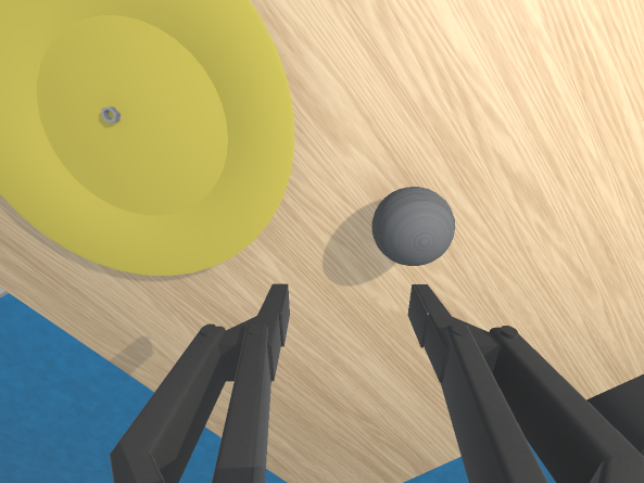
1. How far into the scene is the nut at (106, 115), counting from the camera? No need to be exact.
About 0.20 m.
2. Tell me how far into the scene the ball at (413, 226) sits, measured from the camera. No need to be exact.
About 0.18 m.
3. What's the camera's distance to pixel (529, 68)? No need to be exact.
About 0.19 m.
4. Check whether the distance from the camera to the plate at (169, 97) exceeds 0.4 m. Answer yes or no.
No.
5. Looking at this photo, what's the depth of pixel (255, 18)? No need to be exact.
About 0.17 m.
